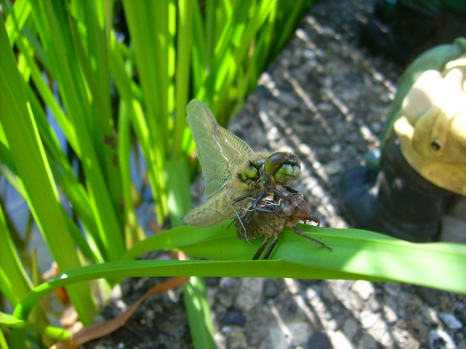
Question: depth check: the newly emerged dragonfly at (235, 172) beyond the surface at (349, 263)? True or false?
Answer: true

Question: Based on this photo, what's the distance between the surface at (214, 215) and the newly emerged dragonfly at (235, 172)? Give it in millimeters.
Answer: approximately 10 mm

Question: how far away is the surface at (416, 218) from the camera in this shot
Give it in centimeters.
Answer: approximately 13.3 cm

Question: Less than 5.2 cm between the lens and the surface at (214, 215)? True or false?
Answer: false

